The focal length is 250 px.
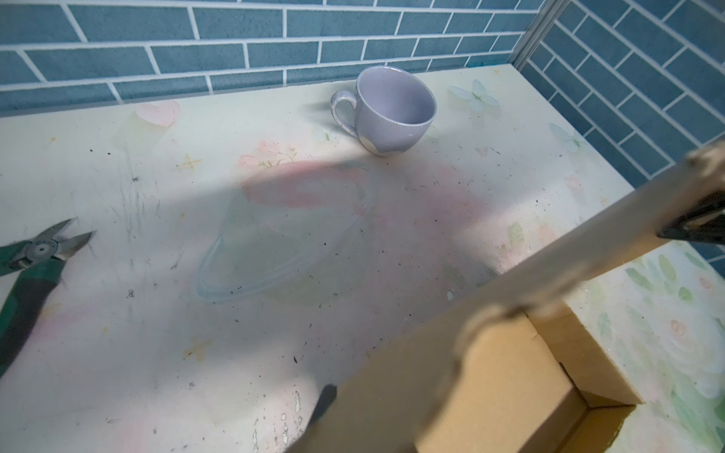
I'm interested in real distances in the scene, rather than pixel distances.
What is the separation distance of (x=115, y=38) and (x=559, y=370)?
0.649 meters

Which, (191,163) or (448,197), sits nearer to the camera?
(191,163)

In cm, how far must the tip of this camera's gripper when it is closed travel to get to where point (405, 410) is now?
3.5

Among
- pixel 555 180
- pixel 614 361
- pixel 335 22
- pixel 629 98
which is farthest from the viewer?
pixel 629 98

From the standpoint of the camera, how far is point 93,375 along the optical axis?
0.703ft

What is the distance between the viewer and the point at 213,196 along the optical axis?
310 mm

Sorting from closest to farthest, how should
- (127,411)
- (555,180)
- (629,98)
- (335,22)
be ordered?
1. (127,411)
2. (335,22)
3. (555,180)
4. (629,98)

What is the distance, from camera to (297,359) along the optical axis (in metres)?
0.253

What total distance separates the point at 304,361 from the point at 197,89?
1.313 ft

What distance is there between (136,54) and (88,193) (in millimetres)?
183

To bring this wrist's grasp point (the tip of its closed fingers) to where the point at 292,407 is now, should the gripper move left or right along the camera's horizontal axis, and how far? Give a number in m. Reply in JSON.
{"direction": "left", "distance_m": 0.057}

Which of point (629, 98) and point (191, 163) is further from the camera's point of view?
point (629, 98)

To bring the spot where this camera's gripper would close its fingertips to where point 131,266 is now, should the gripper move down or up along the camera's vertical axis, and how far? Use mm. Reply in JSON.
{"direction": "up", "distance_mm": 28}

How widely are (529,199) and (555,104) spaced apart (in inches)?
16.47

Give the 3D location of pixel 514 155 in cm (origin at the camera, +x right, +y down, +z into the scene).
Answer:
(30.8, -15.5, 48.5)

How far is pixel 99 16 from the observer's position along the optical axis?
11.40 inches

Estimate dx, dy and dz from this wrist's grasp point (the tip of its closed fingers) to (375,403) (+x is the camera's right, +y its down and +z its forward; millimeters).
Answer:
(12, 33, 46)

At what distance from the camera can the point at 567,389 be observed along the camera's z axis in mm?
291

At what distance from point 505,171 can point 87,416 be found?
605 millimetres

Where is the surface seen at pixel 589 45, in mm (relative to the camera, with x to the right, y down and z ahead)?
(538, -422, 582)

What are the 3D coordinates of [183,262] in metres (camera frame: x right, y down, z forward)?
(-0.181, 0.020, 0.269)

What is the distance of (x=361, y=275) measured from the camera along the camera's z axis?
30.6cm

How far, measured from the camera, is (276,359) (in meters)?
0.249

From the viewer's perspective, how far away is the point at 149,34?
0.318 m

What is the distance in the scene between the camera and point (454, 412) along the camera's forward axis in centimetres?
25.3

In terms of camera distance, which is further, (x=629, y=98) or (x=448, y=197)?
(x=629, y=98)

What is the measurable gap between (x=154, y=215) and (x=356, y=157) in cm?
26.7
